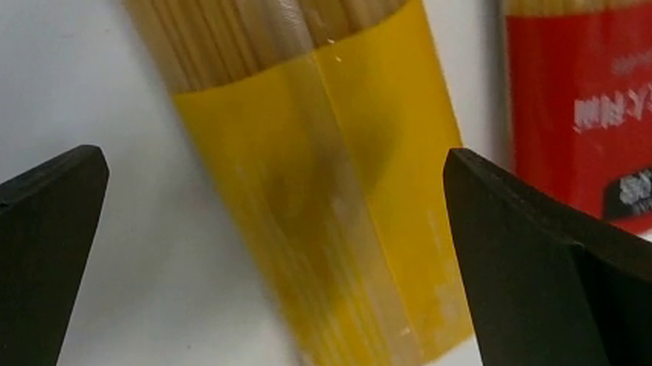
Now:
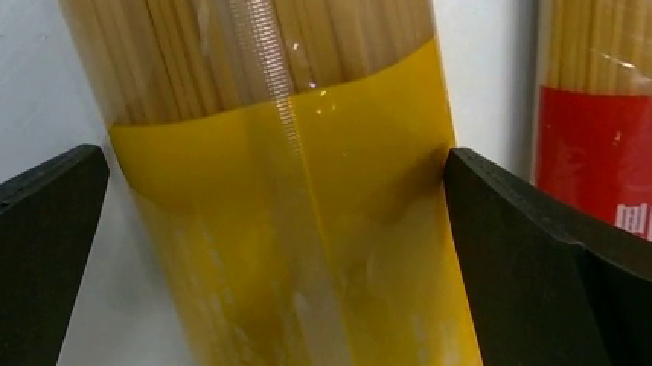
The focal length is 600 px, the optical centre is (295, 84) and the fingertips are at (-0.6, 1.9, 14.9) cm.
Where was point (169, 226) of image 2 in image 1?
[230, 165]
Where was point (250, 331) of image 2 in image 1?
[303, 238]
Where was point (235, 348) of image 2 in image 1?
[292, 253]
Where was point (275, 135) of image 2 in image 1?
[304, 83]
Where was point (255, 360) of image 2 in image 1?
[309, 260]
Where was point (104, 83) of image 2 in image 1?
[165, 60]
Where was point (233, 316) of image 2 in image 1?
[288, 228]
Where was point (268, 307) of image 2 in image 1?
[315, 218]
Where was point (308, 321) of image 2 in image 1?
[346, 222]
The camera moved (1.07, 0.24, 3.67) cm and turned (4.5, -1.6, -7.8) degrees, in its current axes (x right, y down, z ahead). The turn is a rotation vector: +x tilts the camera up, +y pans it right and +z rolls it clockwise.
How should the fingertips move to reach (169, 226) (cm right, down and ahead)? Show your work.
Match in image 1: (230, 165)
Lens distortion: small
Corrected for the turn = (230, 165) rotated by (-4.5, 1.6, 7.8) degrees = (232, 205)
Disparity in x = 232 - 169 = 63 px
Pixels from centre = 232 - 295 = -63 px
Depth = (focal length · move right - pixels from centre · move ahead) / disparity = (600 · 1.07 - (-63) · 3.67) / 63 = (642 - (-231.21)) / 63 = 873.21 / 63 = 13.9 cm
Right of the camera = (x - centre x) · depth / focal length = (169 - 295) · 13.9 / 600 = -2.9 cm
Down from the camera = (y - centre y) · depth / focal length = (226 - 84) · 13.9 / 600 = 3.3 cm
Offset = (right, down, depth) - fingertips = (-2.9, 3.3, 13.9) - (-0.6, 1.9, 14.9) = (-2.3, 1.4, -1.0) cm
Is that point where the fingertips would close? maybe
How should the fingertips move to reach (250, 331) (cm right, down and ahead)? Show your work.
Match in image 1: (303, 238)
Lens distortion: small
Corrected for the turn = (303, 238) rotated by (-4.5, 1.6, 7.8) degrees = (295, 290)
Disparity in x = 295 - 250 = 45 px
Pixels from centre = 295 - 295 = 0 px
Depth = (focal length · move right - pixels from centre · move ahead) / disparity = (600 · 1.07 - 0 · 3.67) / 45 = (642 - 0) / 45 = 642 / 45 = 14.3 cm
Right of the camera = (x - centre x) · depth / focal length = (250 - 295) · 14.3 / 600 = -1.1 cm
Down from the camera = (y - centre y) · depth / focal length = (331 - 84) · 14.3 / 600 = 5.9 cm
Offset = (right, down, depth) - fingertips = (-1.1, 5.9, 14.3) - (-0.6, 1.9, 14.9) = (-0.5, 4.0, -0.6) cm
Is that point where the fingertips would close? no
